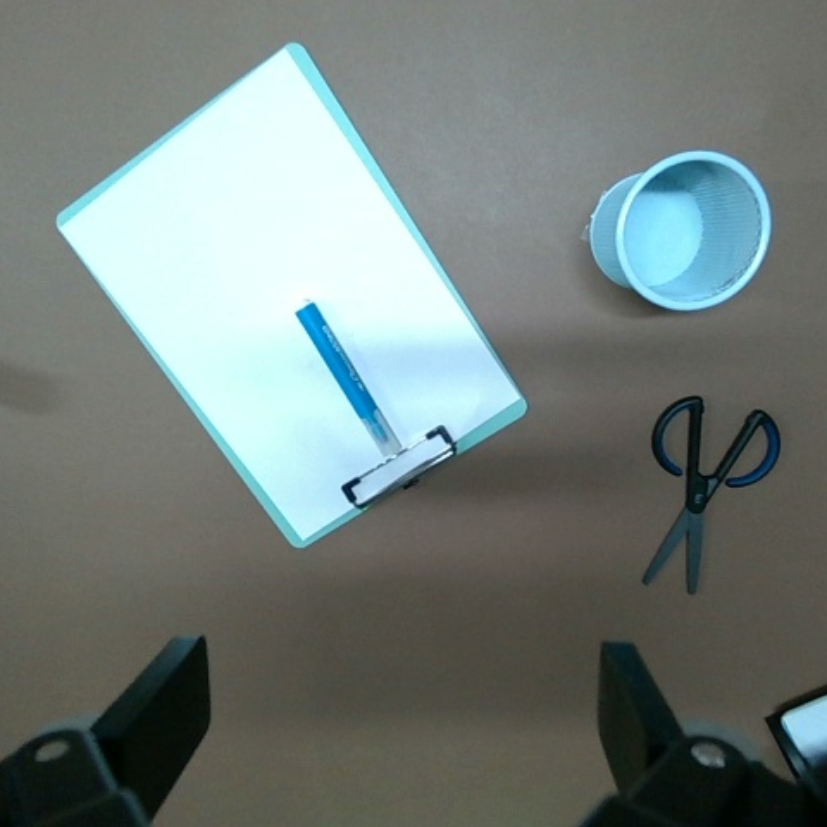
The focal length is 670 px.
For the fingers to point straight at the clipboard at 261,211, how much horizontal and vertical travel is needed?
12.6 cm to the left / 17.1 cm up.
I need to line up with the blue marker. How far sideways?
7.5 cm to the left.
How much more forward travel do the fingers need to be level with the clipboard at 261,211?
34.0 cm.
How much does the wrist need to advance for the fingertips to be even with the blue marker?
33.9 cm.
